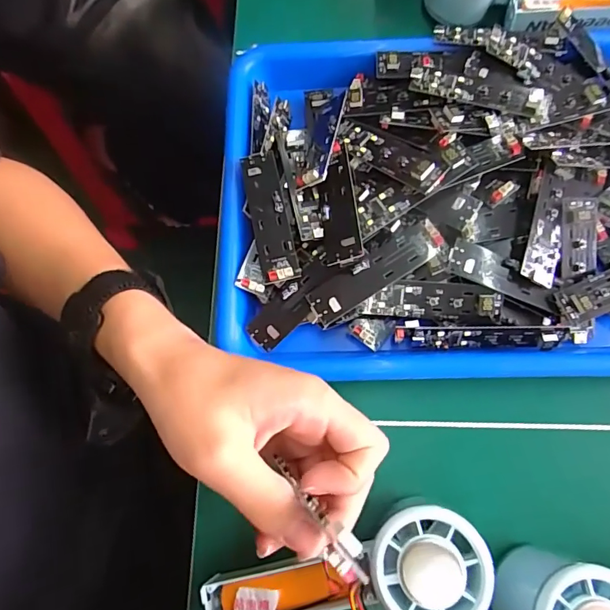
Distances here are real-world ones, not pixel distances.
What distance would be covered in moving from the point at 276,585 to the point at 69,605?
14.3cm

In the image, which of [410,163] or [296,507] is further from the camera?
[410,163]

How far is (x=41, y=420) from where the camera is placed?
10.66 inches

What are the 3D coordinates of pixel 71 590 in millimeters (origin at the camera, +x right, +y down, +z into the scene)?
(-148, 181, 292)

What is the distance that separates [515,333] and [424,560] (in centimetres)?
14.1

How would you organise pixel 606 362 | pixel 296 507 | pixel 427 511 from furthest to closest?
1. pixel 606 362
2. pixel 427 511
3. pixel 296 507

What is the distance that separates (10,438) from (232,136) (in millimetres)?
236

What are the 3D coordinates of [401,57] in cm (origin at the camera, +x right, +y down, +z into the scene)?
(7.1, -18.3, 33.9)

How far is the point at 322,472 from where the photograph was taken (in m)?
0.207

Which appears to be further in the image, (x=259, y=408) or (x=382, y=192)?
(x=382, y=192)

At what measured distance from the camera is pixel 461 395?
0.991 feet

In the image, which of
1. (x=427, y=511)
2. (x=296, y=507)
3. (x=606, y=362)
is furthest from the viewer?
(x=606, y=362)

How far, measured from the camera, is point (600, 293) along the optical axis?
0.280 metres

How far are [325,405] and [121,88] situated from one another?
565 mm

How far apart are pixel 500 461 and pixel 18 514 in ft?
0.922

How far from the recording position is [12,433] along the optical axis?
0.249m

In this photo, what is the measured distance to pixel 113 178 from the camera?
851mm

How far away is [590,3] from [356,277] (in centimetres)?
27.9

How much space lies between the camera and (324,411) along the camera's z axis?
0.208 metres

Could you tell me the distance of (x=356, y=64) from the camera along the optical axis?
0.350 meters

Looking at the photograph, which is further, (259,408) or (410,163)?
(410,163)

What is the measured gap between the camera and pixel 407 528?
9.20 inches

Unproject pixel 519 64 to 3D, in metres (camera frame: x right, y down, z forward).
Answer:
(0.148, -0.165, 0.313)
